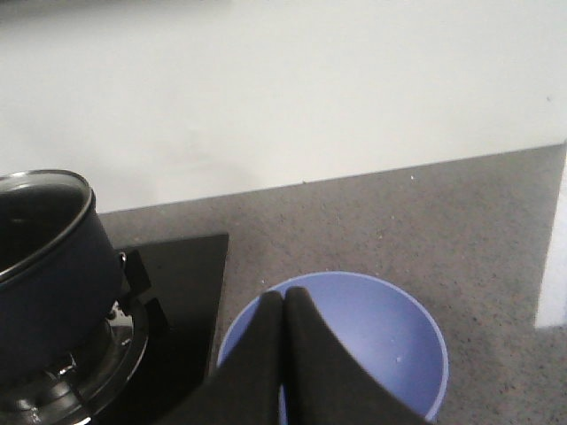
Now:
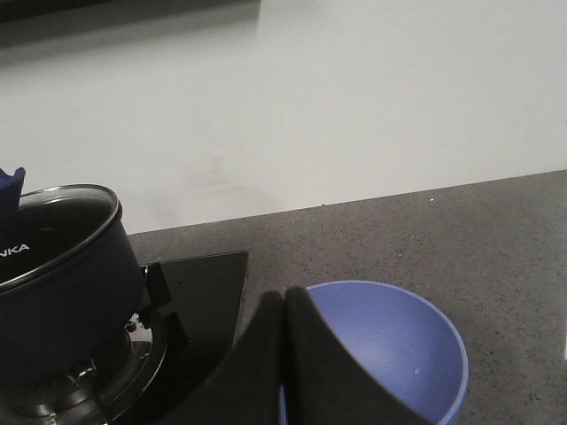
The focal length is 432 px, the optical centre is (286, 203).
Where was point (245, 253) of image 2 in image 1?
[226, 235]
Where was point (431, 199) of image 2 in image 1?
[412, 177]
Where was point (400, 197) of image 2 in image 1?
[381, 174]
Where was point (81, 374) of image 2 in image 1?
[62, 372]
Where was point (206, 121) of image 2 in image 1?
[182, 96]
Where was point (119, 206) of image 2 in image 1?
[92, 196]
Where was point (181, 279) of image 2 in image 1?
[160, 262]
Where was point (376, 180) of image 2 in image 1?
[357, 157]
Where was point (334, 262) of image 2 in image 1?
[315, 244]
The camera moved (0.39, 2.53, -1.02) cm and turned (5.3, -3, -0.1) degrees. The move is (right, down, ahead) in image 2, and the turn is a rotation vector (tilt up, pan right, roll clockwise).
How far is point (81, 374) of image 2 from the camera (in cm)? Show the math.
In image 1: (62, 372)
Lens distortion: small
Without the rotation = (62, 372) rotated by (-5.3, 3, 0.1) degrees = (81, 414)
Parallax in y = 414 - 374 = 40 px
Pixels from centre = 414 - 203 = 211 px
Depth = (focal length * move down - pixels from centre * move ahead) / parallax = (432 * 2.53 - 211 * (-1.02)) / 40 = (1092.96 - (-215.22)) / 40 = 1308.18 / 40 = 32.7 cm
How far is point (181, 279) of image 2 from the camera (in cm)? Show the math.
In image 1: (160, 262)
Lens distortion: small
Without the rotation = (160, 262) rotated by (-5.3, 3, 0.1) degrees = (182, 302)
Parallax in y = 302 - 279 = 23 px
Pixels from centre = 302 - 203 = 99 px
Depth = (focal length * move down - pixels from centre * move ahead) / parallax = (432 * 2.53 - 99 * (-1.02)) / 23 = (1092.96 - (-100.98)) / 23 = 1193.94 / 23 = 51.9 cm
